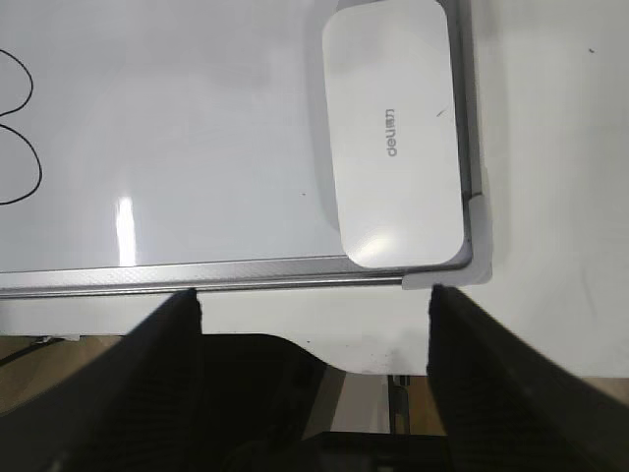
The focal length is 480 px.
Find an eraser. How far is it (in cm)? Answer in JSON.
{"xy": [395, 133], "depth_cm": 24.3}
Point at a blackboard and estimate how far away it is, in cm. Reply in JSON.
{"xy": [198, 278], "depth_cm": 30.4}
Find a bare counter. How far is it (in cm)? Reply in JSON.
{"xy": [560, 197], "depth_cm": 26.9}
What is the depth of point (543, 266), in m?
0.275
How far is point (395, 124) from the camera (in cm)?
24.3
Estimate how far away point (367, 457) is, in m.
0.305
